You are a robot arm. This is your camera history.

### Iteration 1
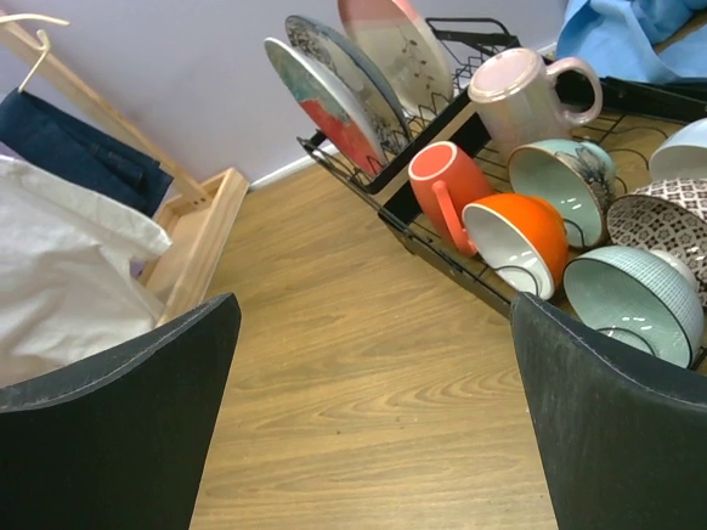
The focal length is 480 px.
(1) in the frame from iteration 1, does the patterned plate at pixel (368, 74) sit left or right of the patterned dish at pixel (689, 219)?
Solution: Left
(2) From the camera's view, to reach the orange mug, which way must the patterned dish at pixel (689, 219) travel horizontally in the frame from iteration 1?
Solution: Left

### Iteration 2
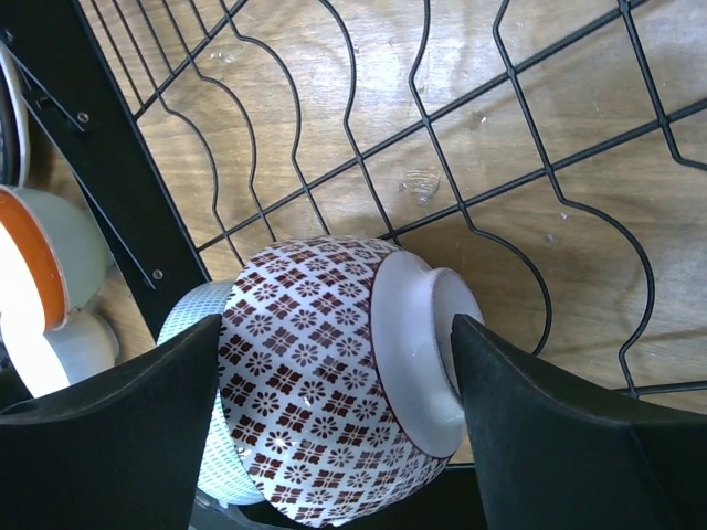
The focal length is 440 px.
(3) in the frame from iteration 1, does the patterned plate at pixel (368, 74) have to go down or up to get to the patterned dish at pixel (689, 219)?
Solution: Down
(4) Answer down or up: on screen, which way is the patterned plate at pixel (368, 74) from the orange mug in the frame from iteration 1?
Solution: Up
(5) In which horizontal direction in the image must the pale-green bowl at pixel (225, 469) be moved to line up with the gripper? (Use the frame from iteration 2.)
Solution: Right
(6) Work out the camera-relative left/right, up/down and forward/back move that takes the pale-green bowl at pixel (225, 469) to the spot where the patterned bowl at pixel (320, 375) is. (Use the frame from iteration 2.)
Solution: Right by 41 mm, up by 48 mm and back by 42 mm
